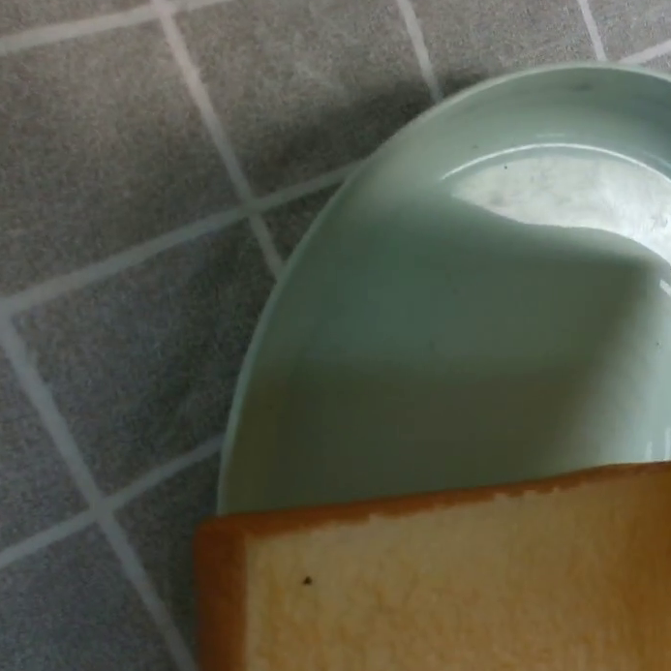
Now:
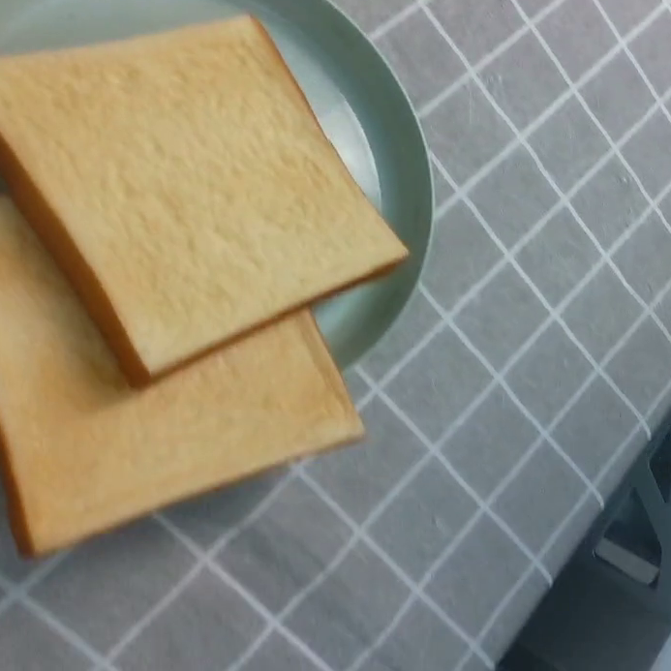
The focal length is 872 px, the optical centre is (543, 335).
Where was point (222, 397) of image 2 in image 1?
out of view
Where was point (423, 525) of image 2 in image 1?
out of view
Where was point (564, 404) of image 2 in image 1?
out of view
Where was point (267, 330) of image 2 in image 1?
out of view
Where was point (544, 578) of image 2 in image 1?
out of view
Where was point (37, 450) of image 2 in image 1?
out of view
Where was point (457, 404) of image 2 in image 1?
out of view
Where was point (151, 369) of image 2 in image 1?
out of view
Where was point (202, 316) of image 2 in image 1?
out of view
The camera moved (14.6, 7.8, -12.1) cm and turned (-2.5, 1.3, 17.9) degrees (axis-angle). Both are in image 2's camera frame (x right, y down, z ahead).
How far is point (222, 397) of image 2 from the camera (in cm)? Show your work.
In image 1: out of view, so can't triangulate
Depth by eye: about 29.8 cm
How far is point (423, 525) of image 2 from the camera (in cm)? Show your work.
In image 1: out of view, so can't triangulate
Depth by eye: about 38.5 cm
